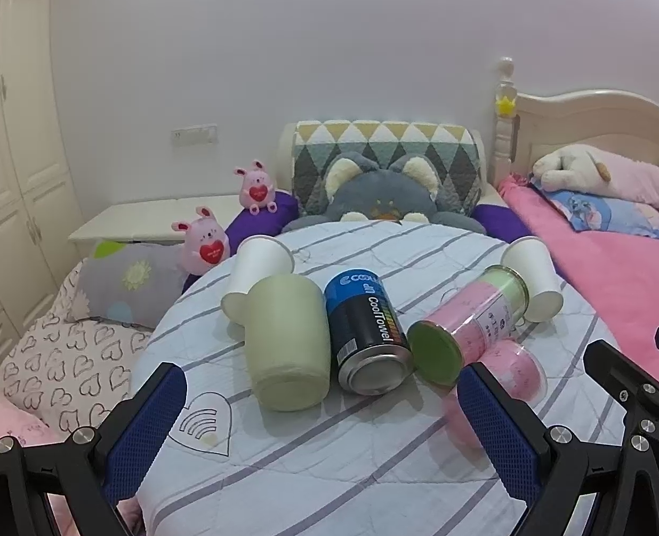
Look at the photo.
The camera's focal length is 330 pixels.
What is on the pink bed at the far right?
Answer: A white and pink plush toy is lying there on a blue pillow.
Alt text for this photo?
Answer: Gripper facing containers in a bedroom
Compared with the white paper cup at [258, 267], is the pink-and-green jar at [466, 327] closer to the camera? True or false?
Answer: true
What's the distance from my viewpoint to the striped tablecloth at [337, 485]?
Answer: Looks like 7.6 inches.
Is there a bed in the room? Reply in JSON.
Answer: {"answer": "yes"}
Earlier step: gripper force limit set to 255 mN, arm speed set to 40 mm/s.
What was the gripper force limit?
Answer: 255 mN
